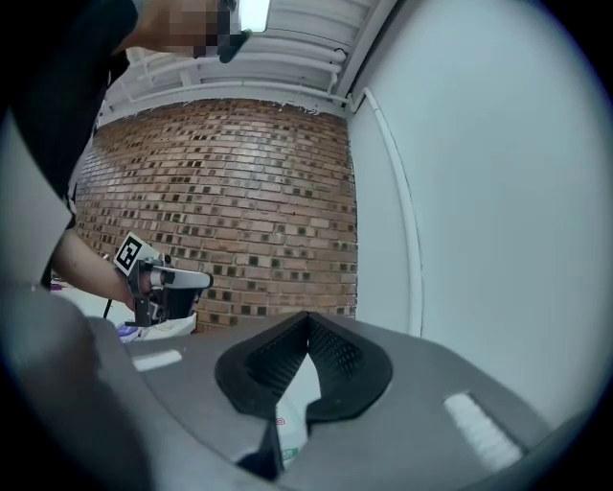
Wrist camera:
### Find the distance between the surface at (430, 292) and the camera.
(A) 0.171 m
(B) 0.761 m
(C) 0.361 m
(C) 0.361 m

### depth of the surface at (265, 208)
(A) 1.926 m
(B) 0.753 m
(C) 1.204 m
(B) 0.753 m

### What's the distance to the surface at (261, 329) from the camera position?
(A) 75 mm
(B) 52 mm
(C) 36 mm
(A) 75 mm

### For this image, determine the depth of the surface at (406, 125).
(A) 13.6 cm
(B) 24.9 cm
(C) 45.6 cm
(C) 45.6 cm

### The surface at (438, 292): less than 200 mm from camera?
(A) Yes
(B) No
(B) No

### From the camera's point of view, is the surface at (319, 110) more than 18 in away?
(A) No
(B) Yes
(B) Yes

